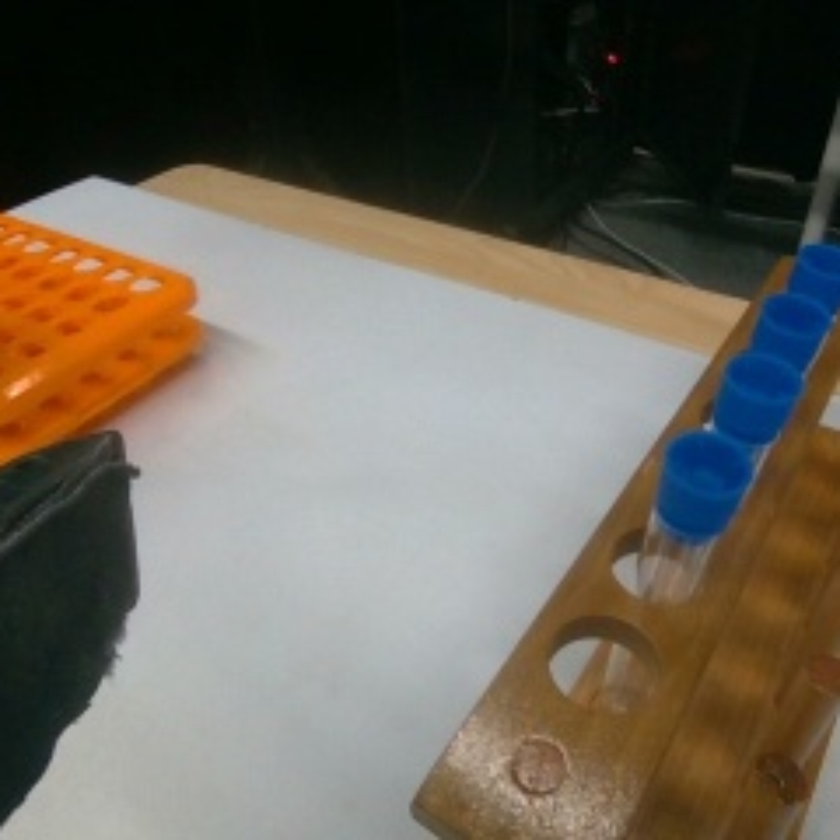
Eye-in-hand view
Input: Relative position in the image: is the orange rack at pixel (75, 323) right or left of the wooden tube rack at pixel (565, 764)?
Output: left
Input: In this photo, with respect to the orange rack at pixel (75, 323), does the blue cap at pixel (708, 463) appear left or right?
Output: right
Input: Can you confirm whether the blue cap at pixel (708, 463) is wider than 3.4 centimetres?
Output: no
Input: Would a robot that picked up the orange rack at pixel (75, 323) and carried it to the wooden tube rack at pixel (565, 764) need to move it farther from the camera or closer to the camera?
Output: closer
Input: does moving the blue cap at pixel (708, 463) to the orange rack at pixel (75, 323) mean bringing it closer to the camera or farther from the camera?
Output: farther
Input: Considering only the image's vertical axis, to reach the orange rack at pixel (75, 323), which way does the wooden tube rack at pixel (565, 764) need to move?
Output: up
